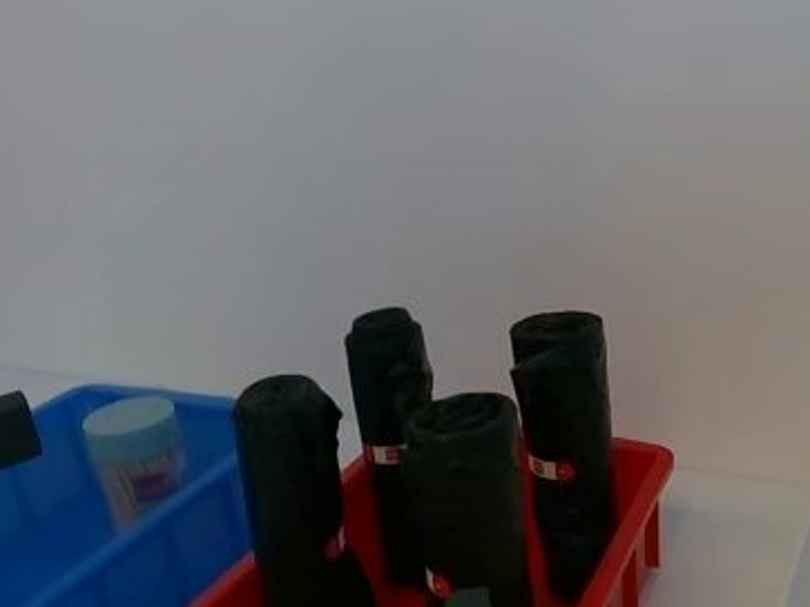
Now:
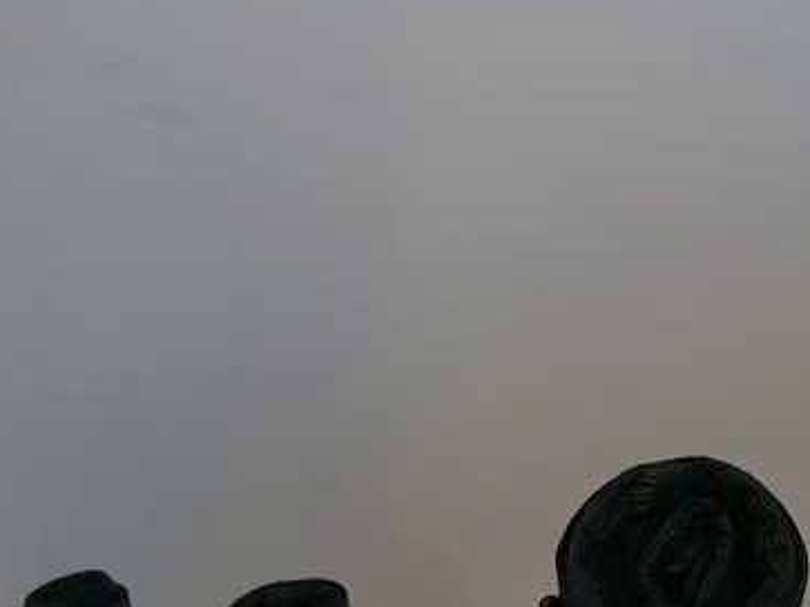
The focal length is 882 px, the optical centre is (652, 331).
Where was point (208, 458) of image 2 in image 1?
[436, 253]
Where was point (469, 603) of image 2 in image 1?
[661, 374]
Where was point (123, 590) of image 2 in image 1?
[416, 326]
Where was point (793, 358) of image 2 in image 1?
out of view
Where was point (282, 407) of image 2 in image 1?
[502, 205]
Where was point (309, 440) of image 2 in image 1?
[524, 234]
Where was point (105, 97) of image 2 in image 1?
out of view
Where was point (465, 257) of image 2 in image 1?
[668, 62]
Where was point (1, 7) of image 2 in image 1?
out of view
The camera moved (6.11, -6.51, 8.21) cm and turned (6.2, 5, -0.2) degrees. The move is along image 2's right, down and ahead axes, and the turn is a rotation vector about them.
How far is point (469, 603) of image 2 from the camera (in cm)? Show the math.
Same point in image 1: (661, 374)
Lens distortion: small
With the camera's turn undone = (661, 374) rotated by (-6.2, -5, 0.2) degrees = (583, 471)
Disparity in y = 471 − 603 = -132 px
Pixels from centre = 471 − 331 = 140 px
Depth = (focal length × move down − pixels from centre × move ahead) ÷ disparity = (882 × (-6.51) − 140 × 8.21) ÷ (-132) = (-5741.82 − 1149.4) ÷ (-132) = -6891.22 ÷ (-132) = 52.2 cm
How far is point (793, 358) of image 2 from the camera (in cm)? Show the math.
Same point in image 1: out of view, so can't triangulate
Depth ≈ 43.5 cm
